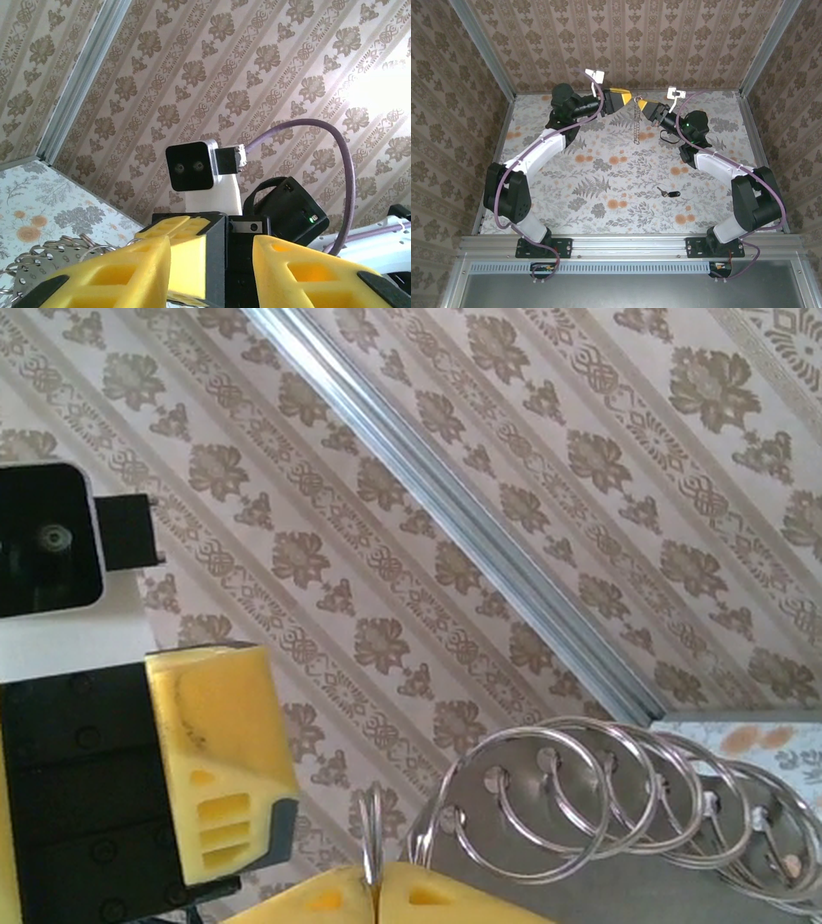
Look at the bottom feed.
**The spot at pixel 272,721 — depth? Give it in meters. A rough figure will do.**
0.13m

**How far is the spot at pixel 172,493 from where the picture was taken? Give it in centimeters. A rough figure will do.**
74cm

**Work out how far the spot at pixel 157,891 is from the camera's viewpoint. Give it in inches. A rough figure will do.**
6in

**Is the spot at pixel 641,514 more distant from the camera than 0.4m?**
yep

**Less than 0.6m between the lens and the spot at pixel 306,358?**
nope

